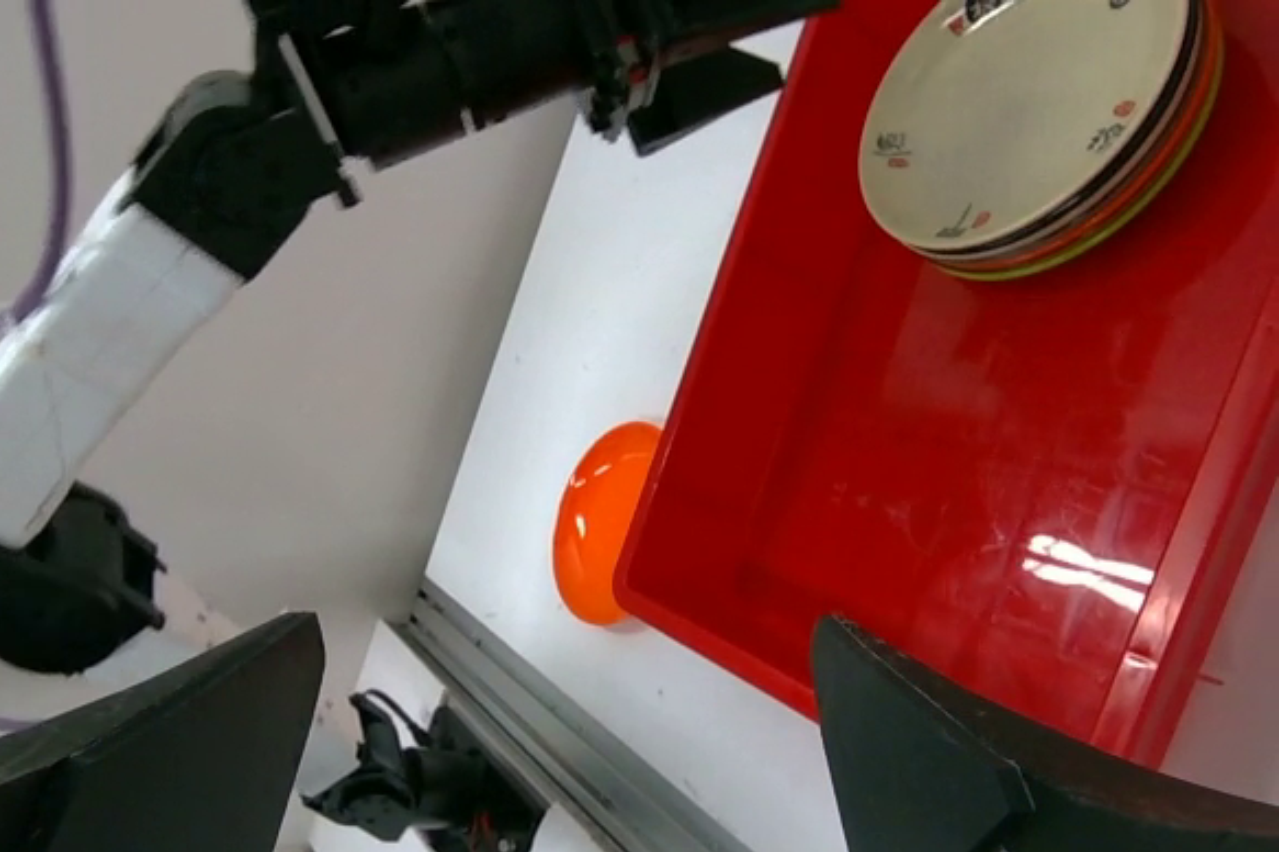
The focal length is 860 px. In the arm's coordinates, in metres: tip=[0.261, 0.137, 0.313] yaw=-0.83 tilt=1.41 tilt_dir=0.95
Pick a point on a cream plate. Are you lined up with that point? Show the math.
Cream plate: at (1008, 99)
Going straight down, the gripper lands at: (1218, 784)
Error right in the image ~ 0.010 m (as if seen from straight overhead; perspective puts the point's pixel left of the landing spot)
Error up in the image ~ 0.310 m
Image right, in the arm's axes = (cos(yaw), sin(yaw)) = (cos(-0.83), sin(-0.83)) = (0.675, -0.738)
Image up, in the arm's axes = (-sin(yaw), cos(yaw)) = (0.738, 0.675)
Move = error right * image right + error up * image up = 0.010 * (0.675, -0.738) + 0.310 * (0.738, 0.675) = (0.236, 0.202) m
New position = tip + move = (0.261, 0.137) + (0.236, 0.202) = (0.497, 0.339) m
Distance to move = sqrt(0.236**2 + 0.202**2) = 0.311 m
Lined up (within 0.02 m)? 0.311 >= 0.02, so no
